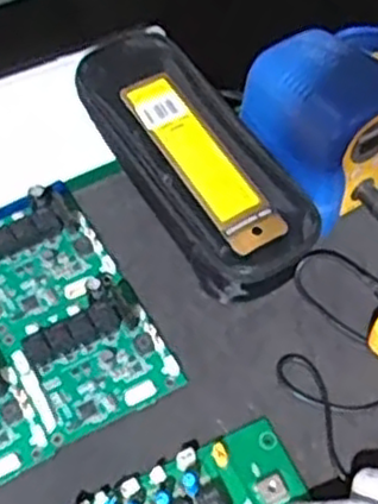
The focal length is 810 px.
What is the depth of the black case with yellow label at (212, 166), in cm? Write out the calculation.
Endpoints: (114, 36), (278, 285)
Actual size: about 22.0 cm
Apparent size = sqrt((278 - 114)^2 + (285 - 36)^2) = 298 px
Distance = focal length * actual size / apparent size = 810 * 22.0 / 298 = 59.8 cm
